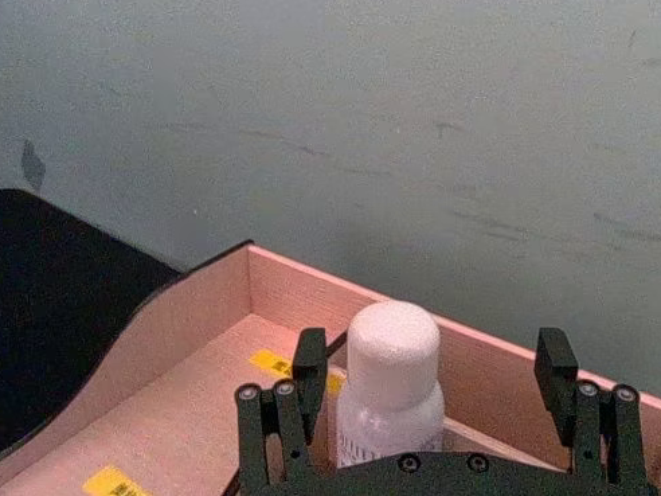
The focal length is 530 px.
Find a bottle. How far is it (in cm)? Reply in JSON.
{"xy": [391, 398], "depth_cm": 19.6}
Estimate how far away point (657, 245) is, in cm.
29.9
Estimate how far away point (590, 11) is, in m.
0.28
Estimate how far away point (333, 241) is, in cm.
44.1
